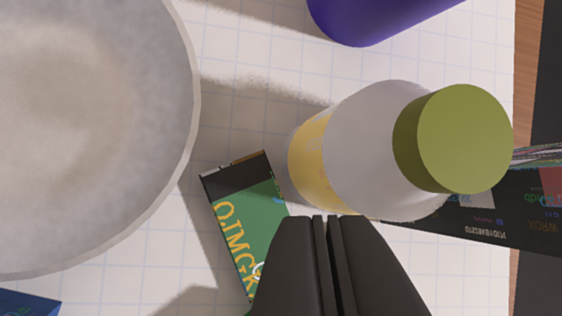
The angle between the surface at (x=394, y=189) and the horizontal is 61 deg.
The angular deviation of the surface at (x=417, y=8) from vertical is 7 deg.
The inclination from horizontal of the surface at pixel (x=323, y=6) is 83 deg.
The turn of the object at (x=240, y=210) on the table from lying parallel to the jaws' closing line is 69 deg.
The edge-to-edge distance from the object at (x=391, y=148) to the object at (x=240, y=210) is 6 mm.
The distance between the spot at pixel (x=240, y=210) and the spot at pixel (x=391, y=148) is 94 mm.
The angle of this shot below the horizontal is 76 deg.
